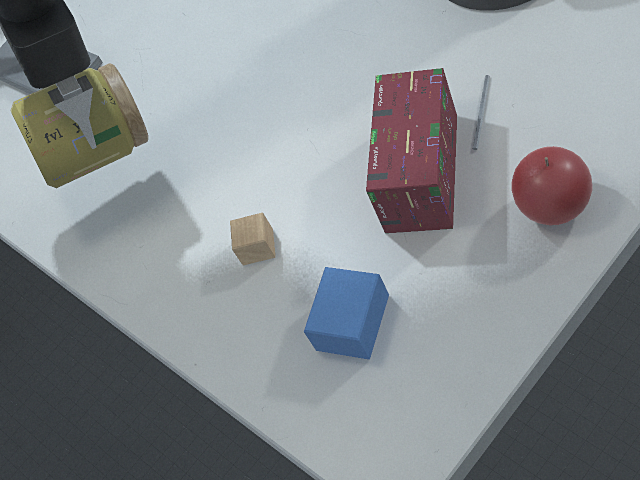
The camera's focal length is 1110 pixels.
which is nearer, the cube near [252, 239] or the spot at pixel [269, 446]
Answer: cube near [252, 239]
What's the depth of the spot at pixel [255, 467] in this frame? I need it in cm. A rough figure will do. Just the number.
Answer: 181
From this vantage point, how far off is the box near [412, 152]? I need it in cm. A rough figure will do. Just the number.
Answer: 95
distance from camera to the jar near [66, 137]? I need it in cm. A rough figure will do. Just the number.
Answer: 97
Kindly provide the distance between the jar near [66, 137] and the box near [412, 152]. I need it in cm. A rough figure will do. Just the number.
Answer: 30
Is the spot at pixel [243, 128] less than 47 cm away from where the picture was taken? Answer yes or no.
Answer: no
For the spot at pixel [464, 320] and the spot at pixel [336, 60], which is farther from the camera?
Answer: spot at pixel [336, 60]
